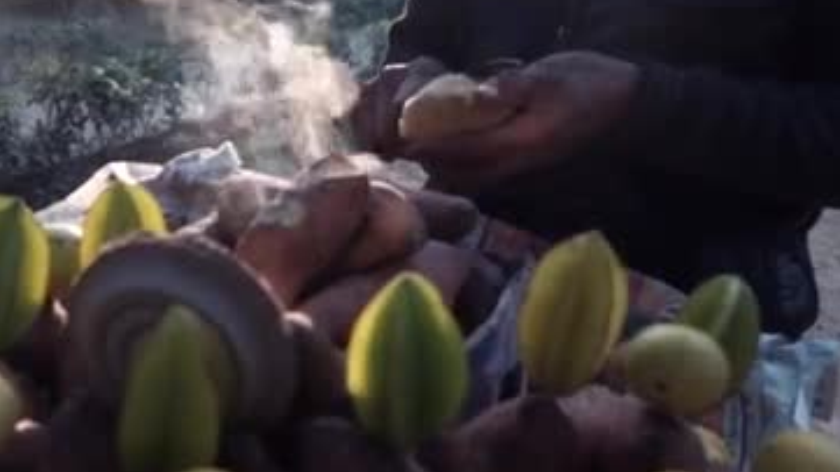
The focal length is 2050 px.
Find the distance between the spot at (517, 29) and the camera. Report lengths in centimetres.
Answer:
roughly 185.3 cm
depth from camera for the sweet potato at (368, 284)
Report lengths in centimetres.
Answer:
roughly 161.2 cm
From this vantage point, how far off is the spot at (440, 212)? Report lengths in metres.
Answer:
roughly 1.695 m
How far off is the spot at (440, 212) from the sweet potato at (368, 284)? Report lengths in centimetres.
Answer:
roughly 11.8 cm
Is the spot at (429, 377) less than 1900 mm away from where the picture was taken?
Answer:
yes
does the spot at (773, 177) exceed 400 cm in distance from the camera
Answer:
no
